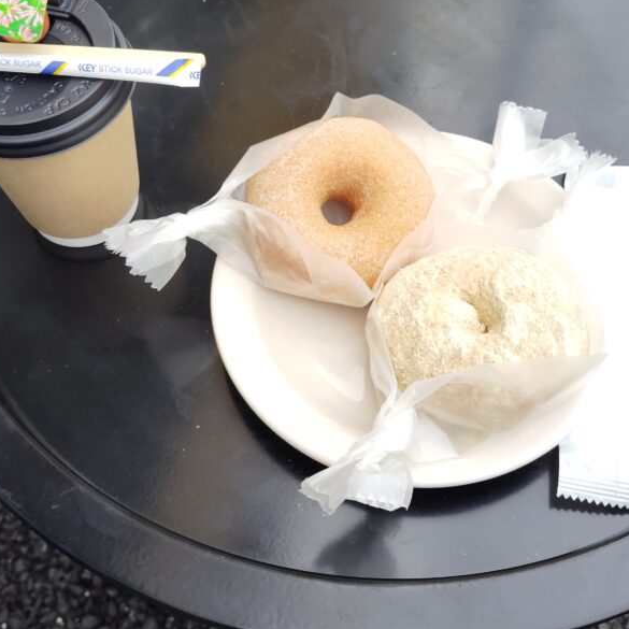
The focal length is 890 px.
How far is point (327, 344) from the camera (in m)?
0.380
